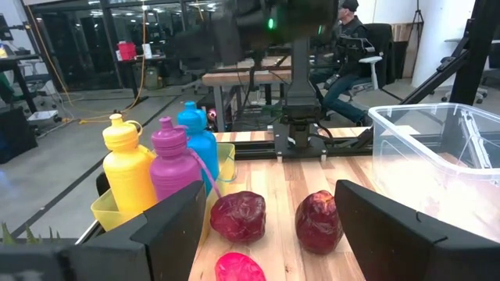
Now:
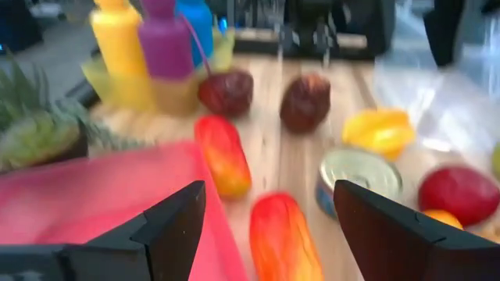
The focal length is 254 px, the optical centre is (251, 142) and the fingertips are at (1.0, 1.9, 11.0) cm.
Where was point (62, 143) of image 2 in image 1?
out of view
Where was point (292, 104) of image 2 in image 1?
[309, 225]
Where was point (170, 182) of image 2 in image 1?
out of view
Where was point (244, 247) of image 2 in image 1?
out of view
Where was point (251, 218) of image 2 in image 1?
out of view
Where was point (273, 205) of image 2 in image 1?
out of view
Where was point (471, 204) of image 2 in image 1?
out of view
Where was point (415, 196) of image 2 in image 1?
out of view
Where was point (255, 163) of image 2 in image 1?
out of view
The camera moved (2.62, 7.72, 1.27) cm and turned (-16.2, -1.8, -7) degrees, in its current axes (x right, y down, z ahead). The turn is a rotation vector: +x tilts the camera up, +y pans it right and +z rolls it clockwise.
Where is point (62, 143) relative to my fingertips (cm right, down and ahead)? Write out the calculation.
Same point in image 1: out of view, so can't triangulate
Estimated depth ≈ 26.4 cm
Right of the camera ≈ -19.9 cm
Down from the camera ≈ 0.0 cm
Offset = (right, down, depth) - fingertips = (-19.9, 0.0, 26.4) - (1.0, 1.9, 11.0) = (-20.9, -1.9, 15.4) cm
Between the fingers? no
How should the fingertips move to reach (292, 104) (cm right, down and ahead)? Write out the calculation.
Same point in image 1: (309, 225)
Lens distortion: small
With the camera's turn undone = (309, 225) rotated by (16.2, 1.8, 7) degrees = (308, 157)
Disparity in y = 157 - 104 = 53 px
Pixels from centre = 157 - 142 = 15 px
Depth = (focal length * move down - pixels from centre * move ahead) / disparity = (254 * 7.72 - 15 * 1.27) / 53 = (1960.88 - 19.05) / 53 = 1941.83 / 53 = 36.6 cm
Right of the camera = (x - centre x) * depth / focal length = (292 - 251) * 36.6 / 254 = 5.9 cm
Down from the camera = (y - centre y) * depth / focal length = (104 - 142) * 36.6 / 254 = -5.5 cm
Offset = (right, down, depth) - fingertips = (5.9, -5.5, 36.6) - (1.0, 1.9, 11.0) = (4.9, -7.4, 25.6) cm
Between the fingers? no
